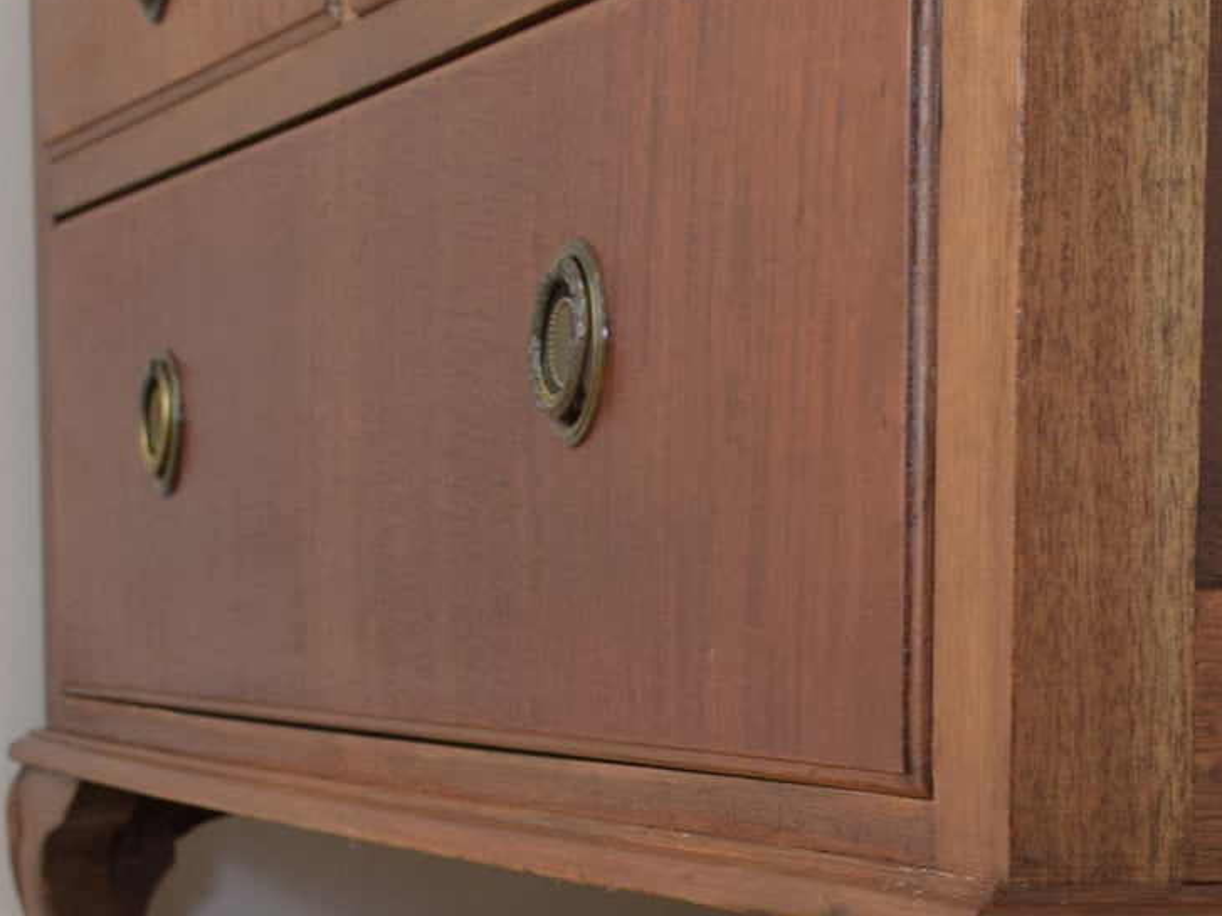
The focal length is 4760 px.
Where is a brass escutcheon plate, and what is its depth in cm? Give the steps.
Location: (570, 342)
Endpoints: (565, 444), (575, 237)
Apparent size = √((575 - 565)² + (444 - 237)²) = 207 px
Physical size ≈ 5.5 cm
Distance from the camera = focal length × physical size / apparent size = 4760 × 5.5 / 207 = 126.5 cm
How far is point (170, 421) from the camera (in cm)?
165.0
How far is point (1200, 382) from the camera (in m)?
1.06
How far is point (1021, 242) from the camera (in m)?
1.04
